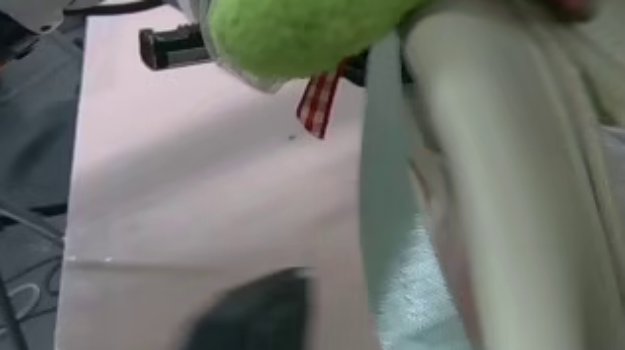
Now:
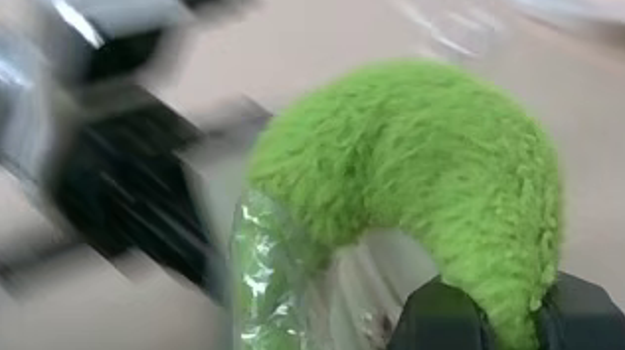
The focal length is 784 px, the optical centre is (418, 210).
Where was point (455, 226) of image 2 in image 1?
moved
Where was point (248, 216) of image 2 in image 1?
moved
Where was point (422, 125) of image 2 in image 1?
moved
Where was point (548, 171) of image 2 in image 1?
moved
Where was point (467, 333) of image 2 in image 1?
on the gripper
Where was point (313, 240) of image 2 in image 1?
moved
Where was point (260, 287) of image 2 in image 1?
moved
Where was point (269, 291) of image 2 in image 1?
moved
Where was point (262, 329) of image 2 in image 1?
moved
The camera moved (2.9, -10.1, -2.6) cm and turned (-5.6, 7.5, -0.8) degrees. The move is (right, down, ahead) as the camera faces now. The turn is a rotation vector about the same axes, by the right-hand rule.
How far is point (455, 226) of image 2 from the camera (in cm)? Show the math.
Same point in image 1: it moved, so can't triangulate
Estimated depth: about 9.0 cm
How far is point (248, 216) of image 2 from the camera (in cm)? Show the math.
Same point in image 1: it moved, so can't triangulate
Estimated depth: about 10.9 cm
